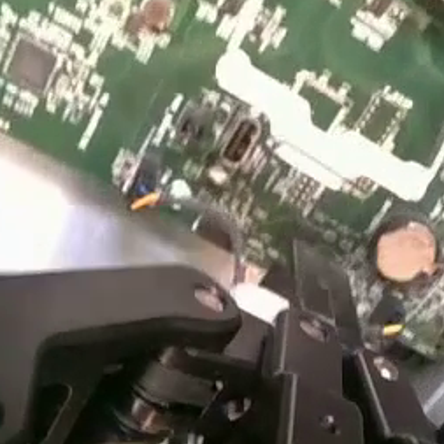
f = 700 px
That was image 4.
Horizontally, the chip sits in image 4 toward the left.
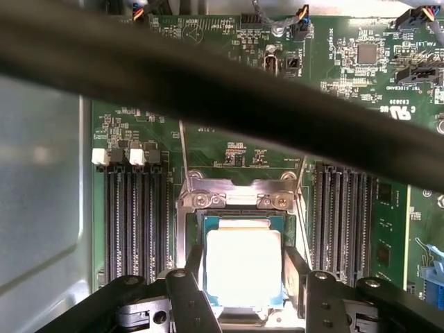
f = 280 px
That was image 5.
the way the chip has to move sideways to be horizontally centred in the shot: left.
